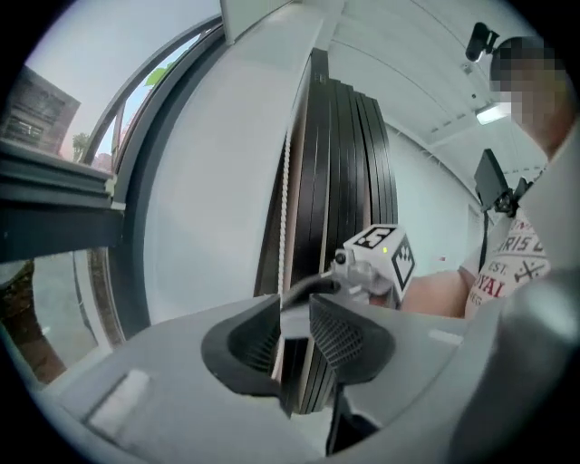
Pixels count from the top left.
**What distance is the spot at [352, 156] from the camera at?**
407 millimeters from the camera.

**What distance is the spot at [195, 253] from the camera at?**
248 millimeters from the camera.

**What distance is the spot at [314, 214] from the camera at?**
289 millimeters from the camera.

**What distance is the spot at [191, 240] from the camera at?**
246 millimeters from the camera.

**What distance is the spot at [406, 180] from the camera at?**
1426 millimeters from the camera.

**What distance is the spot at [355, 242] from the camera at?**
189 millimeters from the camera.

